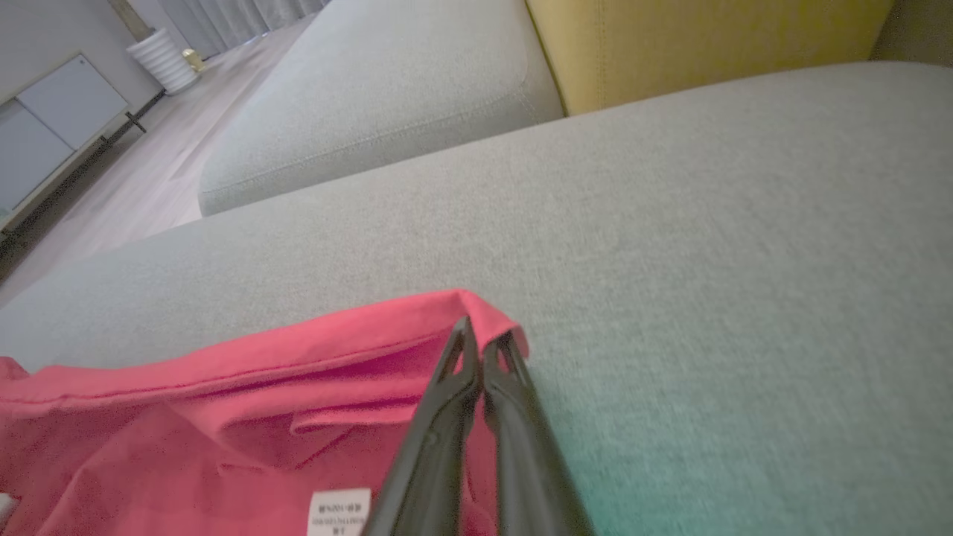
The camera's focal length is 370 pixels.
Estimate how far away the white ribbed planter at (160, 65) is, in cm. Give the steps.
Real span ~ 26.9 cm
Edge pixels: (150, 73), (180, 52)
Span in pixels = sqrt((180 - 150)**2 + (73 - 52)**2) = 37 px
Distance = focal length * real span / span in pixels = 370 * 26.9 / 37 = 269.0 cm
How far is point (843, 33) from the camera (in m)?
0.33
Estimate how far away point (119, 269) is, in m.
0.37
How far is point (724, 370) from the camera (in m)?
0.15
